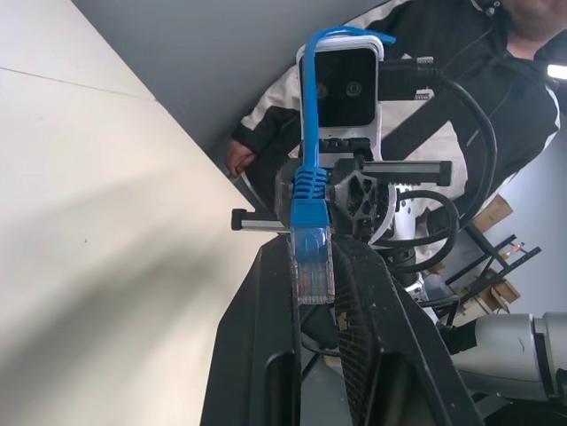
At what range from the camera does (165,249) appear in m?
0.338

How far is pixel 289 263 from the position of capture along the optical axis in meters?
0.082

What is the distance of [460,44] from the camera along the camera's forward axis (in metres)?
0.726

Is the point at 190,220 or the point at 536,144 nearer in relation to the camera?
the point at 190,220

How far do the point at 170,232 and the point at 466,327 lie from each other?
294mm

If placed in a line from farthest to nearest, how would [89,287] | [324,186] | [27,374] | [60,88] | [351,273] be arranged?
[60,88]
[89,287]
[27,374]
[324,186]
[351,273]

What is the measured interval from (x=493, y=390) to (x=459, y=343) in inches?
1.60

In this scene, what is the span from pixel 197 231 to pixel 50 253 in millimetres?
183

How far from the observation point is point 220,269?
0.395 metres

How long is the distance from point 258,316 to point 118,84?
1.777 ft

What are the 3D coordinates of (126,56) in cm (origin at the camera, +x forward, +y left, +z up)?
(64.8, 29.5, 29.6)

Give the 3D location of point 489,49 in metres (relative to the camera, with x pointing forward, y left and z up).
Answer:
(0.723, -0.432, 0.347)

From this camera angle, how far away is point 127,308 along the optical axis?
257 mm

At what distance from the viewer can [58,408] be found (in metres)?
0.179

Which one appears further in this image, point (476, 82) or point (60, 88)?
point (476, 82)

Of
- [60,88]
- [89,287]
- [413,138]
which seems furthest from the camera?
[413,138]

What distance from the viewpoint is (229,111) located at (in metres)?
0.842

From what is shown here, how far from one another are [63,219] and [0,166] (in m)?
0.055

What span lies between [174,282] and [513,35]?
850mm

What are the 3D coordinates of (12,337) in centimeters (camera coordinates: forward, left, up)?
(18.3, 14.4, -6.6)

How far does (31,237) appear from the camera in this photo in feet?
0.757

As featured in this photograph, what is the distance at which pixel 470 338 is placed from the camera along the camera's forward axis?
28.7cm

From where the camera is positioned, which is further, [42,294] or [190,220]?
[190,220]
